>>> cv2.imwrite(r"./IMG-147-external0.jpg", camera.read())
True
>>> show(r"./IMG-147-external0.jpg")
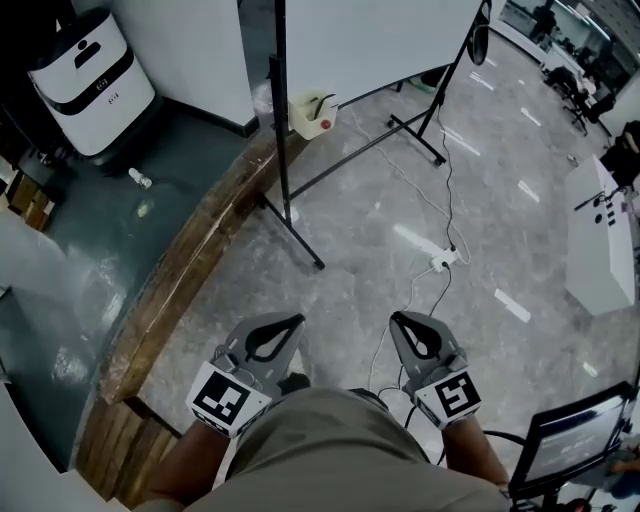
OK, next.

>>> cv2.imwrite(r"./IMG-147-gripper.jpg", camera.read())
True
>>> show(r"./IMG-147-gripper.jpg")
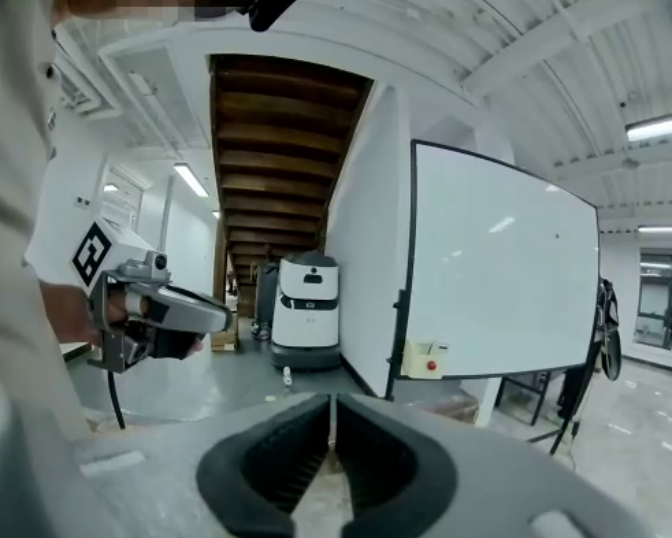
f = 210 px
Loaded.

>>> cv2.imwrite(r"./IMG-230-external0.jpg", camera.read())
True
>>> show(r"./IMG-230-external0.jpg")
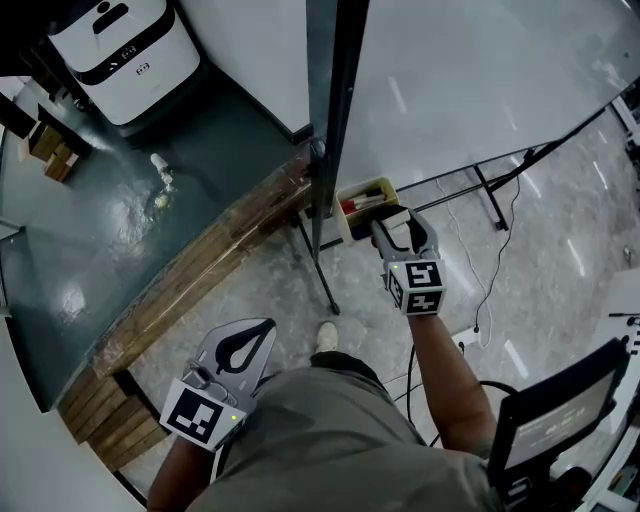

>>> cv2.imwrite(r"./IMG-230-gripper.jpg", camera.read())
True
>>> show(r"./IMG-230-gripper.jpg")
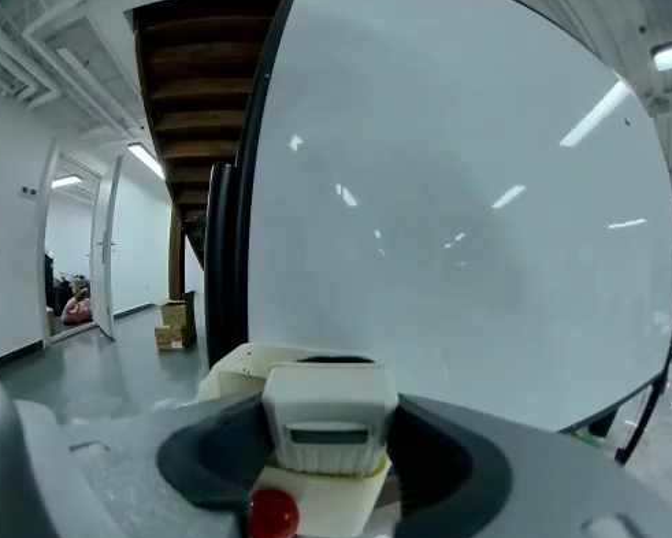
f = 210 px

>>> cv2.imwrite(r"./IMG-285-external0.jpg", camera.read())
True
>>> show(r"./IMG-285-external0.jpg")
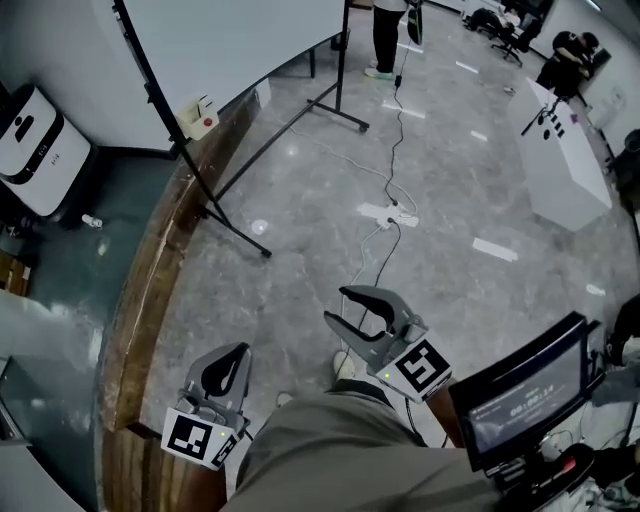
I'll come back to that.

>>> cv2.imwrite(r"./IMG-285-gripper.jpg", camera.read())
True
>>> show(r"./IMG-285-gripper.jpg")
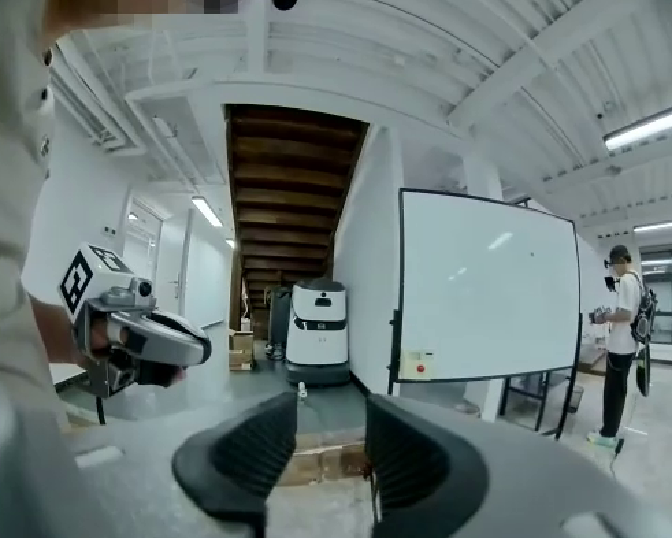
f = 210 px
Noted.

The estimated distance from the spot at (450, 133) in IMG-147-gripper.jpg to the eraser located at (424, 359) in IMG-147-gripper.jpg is 208 cm.
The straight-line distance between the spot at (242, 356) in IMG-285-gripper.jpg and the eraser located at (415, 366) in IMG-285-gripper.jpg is 207 cm.
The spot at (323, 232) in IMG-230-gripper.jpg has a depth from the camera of 17 cm.
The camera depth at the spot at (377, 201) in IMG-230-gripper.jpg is 17 cm.
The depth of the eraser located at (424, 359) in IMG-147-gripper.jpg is 58 cm.
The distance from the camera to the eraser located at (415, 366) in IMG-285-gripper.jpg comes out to 73 cm.
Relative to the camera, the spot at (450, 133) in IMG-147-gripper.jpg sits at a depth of 166 cm.
